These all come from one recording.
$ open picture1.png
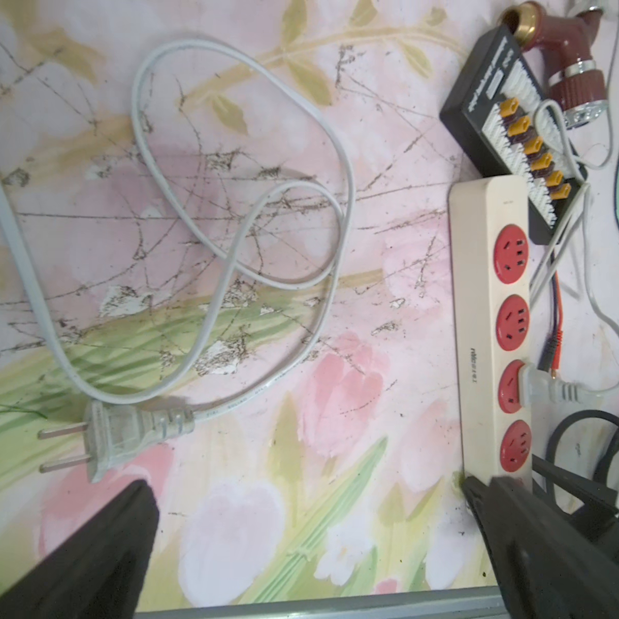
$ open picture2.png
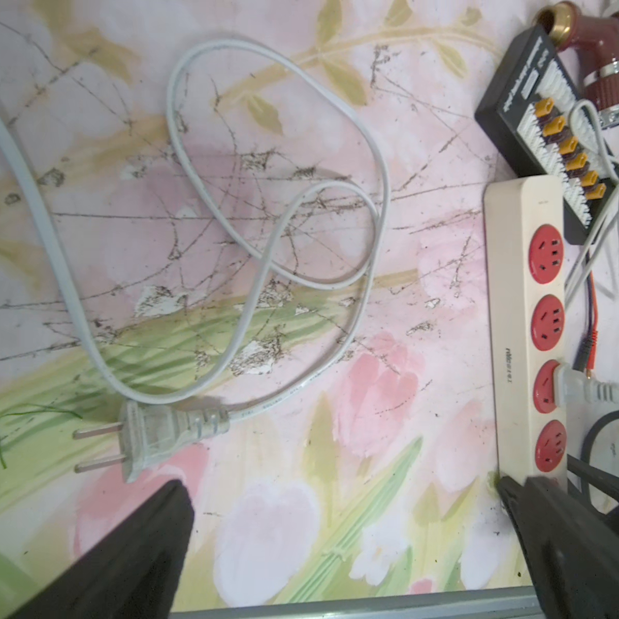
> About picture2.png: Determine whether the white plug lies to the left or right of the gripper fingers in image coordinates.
left
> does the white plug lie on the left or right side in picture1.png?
left
